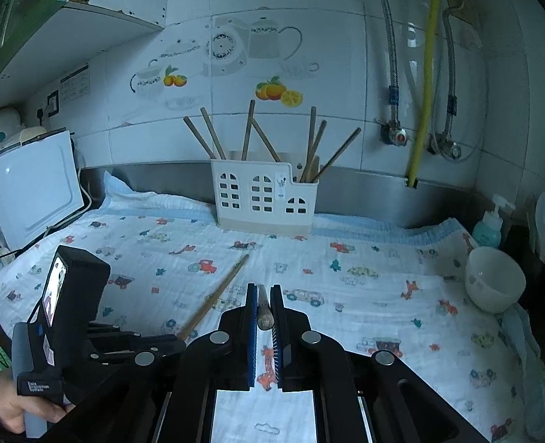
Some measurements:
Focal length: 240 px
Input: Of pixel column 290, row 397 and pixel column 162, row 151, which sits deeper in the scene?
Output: Pixel column 162, row 151
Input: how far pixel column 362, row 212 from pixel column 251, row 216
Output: 24.7 cm
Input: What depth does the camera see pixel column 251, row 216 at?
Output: 45.0 cm
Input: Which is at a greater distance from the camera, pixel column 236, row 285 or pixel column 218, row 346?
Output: Pixel column 236, row 285
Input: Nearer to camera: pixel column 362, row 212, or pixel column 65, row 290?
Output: Pixel column 65, row 290
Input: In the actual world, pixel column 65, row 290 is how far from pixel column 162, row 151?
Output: 51.7 cm
